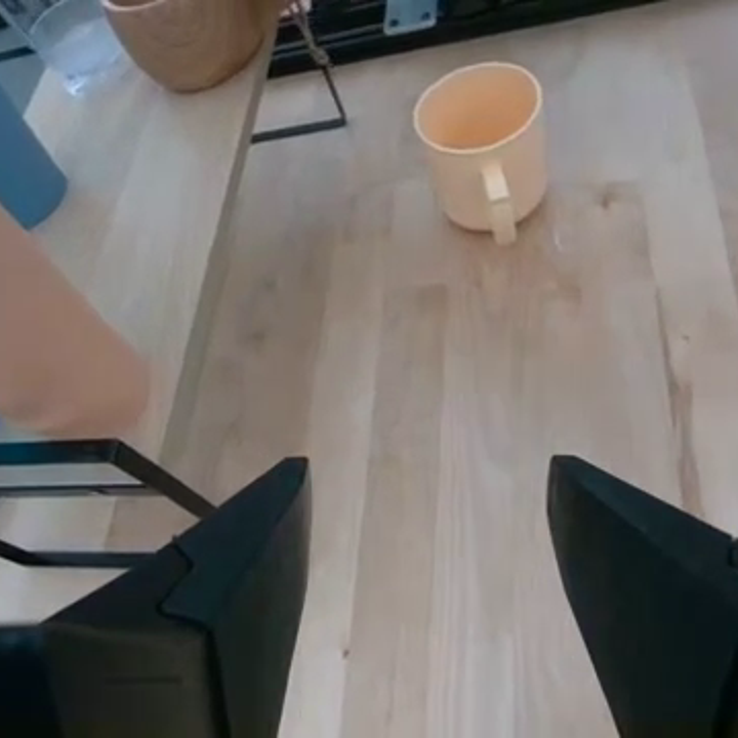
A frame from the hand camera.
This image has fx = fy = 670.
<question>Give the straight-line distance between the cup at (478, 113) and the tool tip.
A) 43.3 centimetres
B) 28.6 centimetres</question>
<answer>A</answer>
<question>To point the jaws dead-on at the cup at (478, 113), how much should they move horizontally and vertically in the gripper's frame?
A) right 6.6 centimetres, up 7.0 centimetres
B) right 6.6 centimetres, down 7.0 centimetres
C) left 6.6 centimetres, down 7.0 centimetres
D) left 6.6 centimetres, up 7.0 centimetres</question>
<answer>A</answer>
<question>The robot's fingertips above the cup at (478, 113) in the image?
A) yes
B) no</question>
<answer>B</answer>
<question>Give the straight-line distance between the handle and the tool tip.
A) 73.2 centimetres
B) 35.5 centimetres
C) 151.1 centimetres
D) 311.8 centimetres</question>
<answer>B</answer>
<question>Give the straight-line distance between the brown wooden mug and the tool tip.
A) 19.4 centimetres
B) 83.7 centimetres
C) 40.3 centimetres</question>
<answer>C</answer>
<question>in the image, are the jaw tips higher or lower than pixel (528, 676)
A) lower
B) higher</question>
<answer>B</answer>
